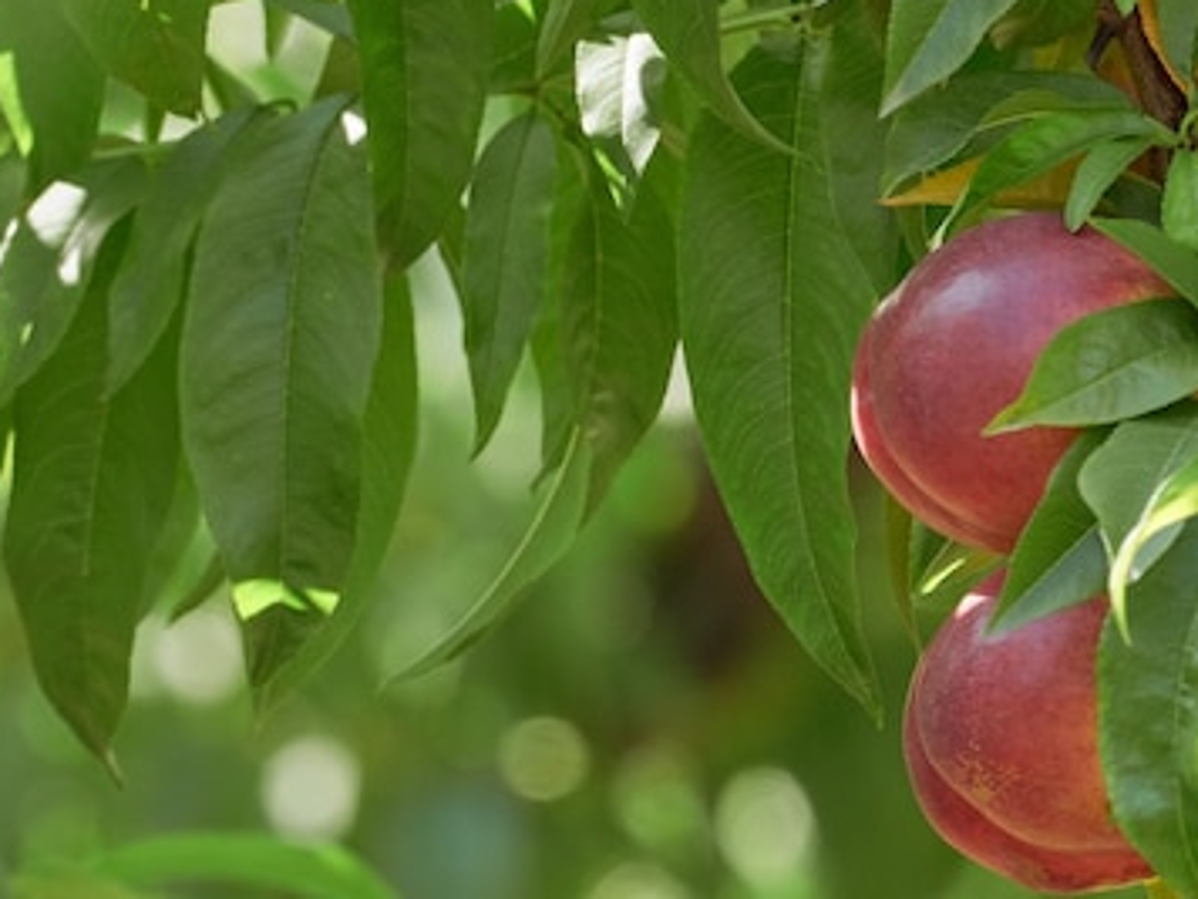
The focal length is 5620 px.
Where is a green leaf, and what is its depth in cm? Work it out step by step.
Position in the image: (775, 358)
Opposite edges: (748, 62), (869, 708)
Size in pixels = sqrt((869 - 748)^2 + (708 - 62)^2) = 657 px
Real size: about 14.0 cm
Depth = focal length * real size / size in pixels = 5620 * 14.0 / 657 = 119.8 cm
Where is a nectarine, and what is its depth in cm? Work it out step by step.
Position in the image: (980, 368)
Opposite edges: (910, 510), (1054, 213)
Size in pixels = sqrt((1054 - 910)^2 + (510 - 213)^2) = 330 px
Real size: about 6.3 cm
Depth = focal length * real size / size in pixels = 5620 * 6.3 / 330 = 107.3 cm
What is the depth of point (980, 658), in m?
1.048
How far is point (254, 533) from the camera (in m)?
1.190
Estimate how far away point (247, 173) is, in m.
1.269
